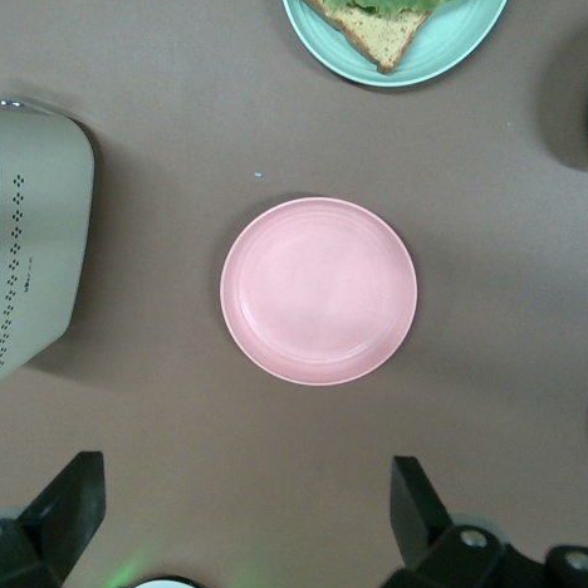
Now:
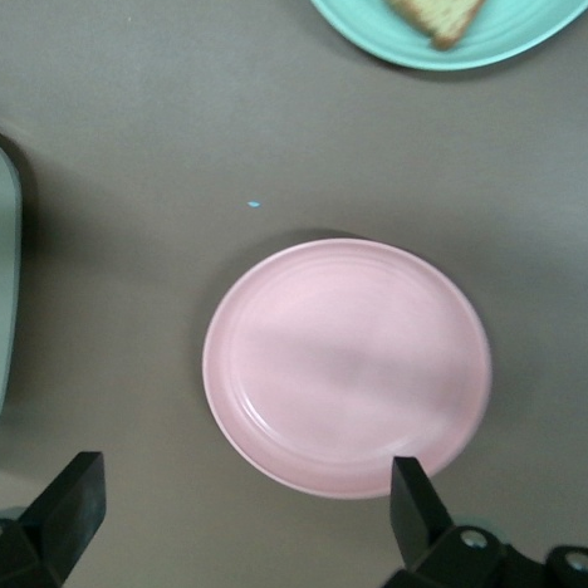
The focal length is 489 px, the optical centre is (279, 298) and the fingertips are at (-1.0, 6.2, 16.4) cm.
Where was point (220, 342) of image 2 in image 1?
[232, 272]
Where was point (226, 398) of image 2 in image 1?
[236, 314]
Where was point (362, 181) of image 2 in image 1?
[333, 159]
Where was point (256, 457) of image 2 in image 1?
[257, 357]
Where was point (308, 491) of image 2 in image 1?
[291, 381]
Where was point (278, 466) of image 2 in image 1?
[271, 363]
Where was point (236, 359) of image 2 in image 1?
[243, 285]
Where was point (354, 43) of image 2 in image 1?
[327, 67]
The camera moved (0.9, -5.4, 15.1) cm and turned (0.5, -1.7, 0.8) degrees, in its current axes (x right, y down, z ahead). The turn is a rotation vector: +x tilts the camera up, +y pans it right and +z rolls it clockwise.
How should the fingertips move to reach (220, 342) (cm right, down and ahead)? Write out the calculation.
Same point in image 1: (232, 272)
Lens distortion: small
With the camera's turn undone = (232, 272) rotated by (-0.5, 1.7, -0.8) degrees = (246, 277)
Parallax in y = 277 - 342 = -65 px
Pixels from centre = 277 - 298 = -21 px
Depth = (focal length × move down - pixels from centre × move ahead) / parallax = (489 × (-5.4) - (-21) × 15.1) / (-65) = (-2640.6 - (-317.1)) / (-65) = -2323.5 / (-65) = 35.7 cm
Right of the camera = (x - centre x) × depth / focal length = (220 - 279) × 35.7 / 489 = -4.3 cm
Down from the camera = (y - centre y) × depth / focal length = (342 - 298) × 35.7 / 489 = 3.2 cm
Offset = (right, down, depth) - fingertips = (-4.3, 3.2, 35.7) - (-1.0, 6.2, 16.4) = (-3.3, -3.0, 19.3) cm
Would the fingertips close on that exact spot? no
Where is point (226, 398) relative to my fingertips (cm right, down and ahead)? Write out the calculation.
Same point in image 1: (236, 314)
Lens distortion: small
With the camera's turn undone = (236, 314) rotated by (-0.5, 1.7, -0.8) degrees = (251, 319)
Parallax in y = 319 - 398 = -79 px
Pixels from centre = 319 - 298 = 21 px
Depth = (focal length × move down - pixels from centre × move ahead) / parallax = (489 × (-5.4) - 21 × 15.1) / (-79) = (-2640.6 - 317.1) / (-79) = -2957.7 / (-79) = 37.4 cm
Right of the camera = (x - centre x) × depth / focal length = (226 - 279) × 37.4 / 489 = -4.1 cm
Down from the camera = (y - centre y) × depth / focal length = (398 - 298) × 37.4 / 489 = 7.6 cm
Offset = (right, down, depth) - fingertips = (-4.1, 7.6, 37.4) - (-1.0, 6.2, 16.4) = (-3.1, 1.4, 21.0) cm
Would the fingertips close on that exact spot? no
